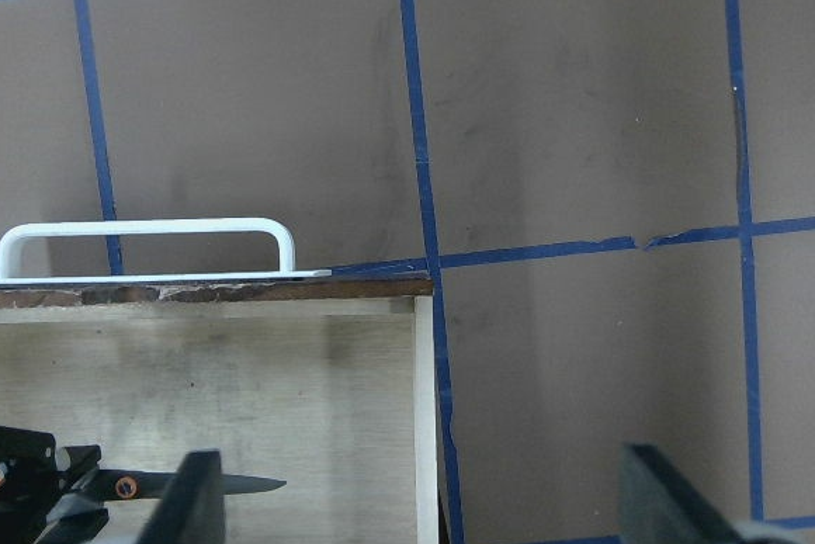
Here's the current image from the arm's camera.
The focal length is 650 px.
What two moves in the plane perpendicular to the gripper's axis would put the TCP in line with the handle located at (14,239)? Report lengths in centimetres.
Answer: Left 21.3 cm, up 2.9 cm.
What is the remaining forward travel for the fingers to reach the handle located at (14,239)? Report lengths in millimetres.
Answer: 212 mm.
